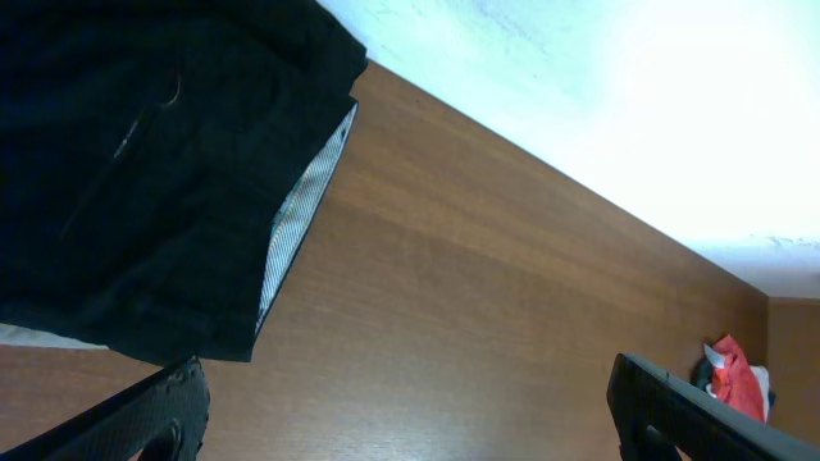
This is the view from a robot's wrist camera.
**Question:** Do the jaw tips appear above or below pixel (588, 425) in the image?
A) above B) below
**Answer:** A)

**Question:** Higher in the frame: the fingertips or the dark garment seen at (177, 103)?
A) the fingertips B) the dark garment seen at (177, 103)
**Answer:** B)

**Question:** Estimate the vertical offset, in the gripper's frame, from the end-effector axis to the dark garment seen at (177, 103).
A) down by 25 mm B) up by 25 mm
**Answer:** B)

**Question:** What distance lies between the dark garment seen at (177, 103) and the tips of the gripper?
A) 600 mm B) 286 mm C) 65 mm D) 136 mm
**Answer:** B)

